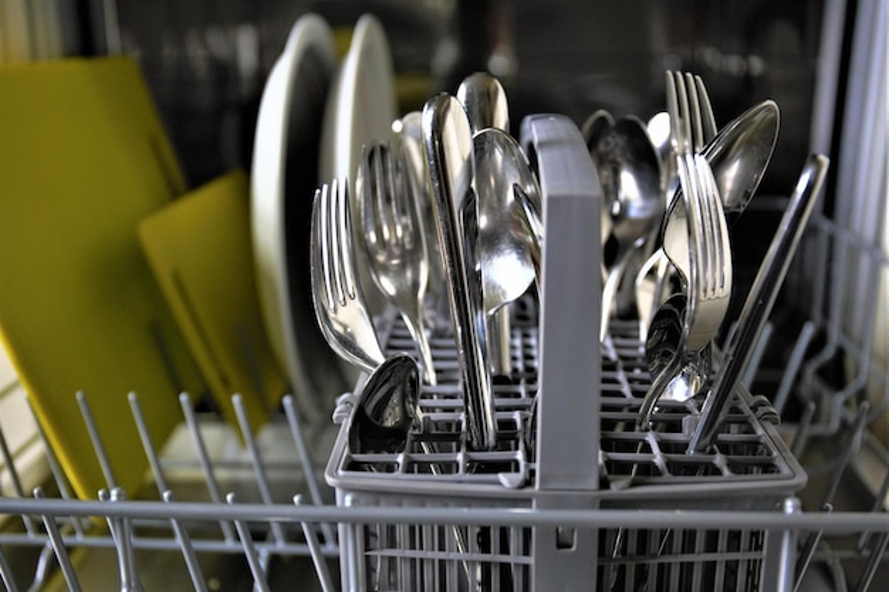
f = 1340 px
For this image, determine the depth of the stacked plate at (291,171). Approximately 0.764m.
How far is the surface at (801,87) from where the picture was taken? Roughly 0.800m.
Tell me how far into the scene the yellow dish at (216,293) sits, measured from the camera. 0.741m or so.
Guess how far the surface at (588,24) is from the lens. Somewhere near 0.805m.
